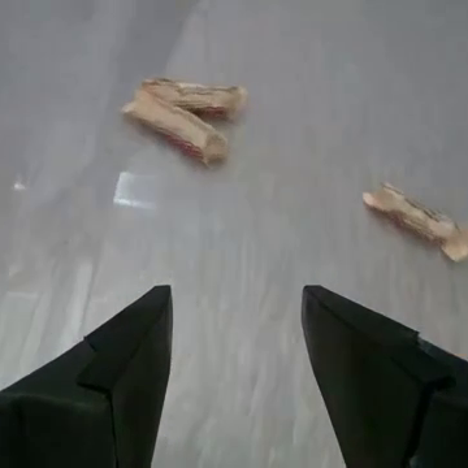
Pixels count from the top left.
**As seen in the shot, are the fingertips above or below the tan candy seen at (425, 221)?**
The fingertips appear below the tan candy seen at (425, 221) in the shot.

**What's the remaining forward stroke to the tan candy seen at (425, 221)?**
18.2 cm forward.

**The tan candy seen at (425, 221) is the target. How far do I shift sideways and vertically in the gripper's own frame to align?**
Move 14.6 cm to the right and 3.3 cm down.

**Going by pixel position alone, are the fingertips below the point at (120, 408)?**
No.

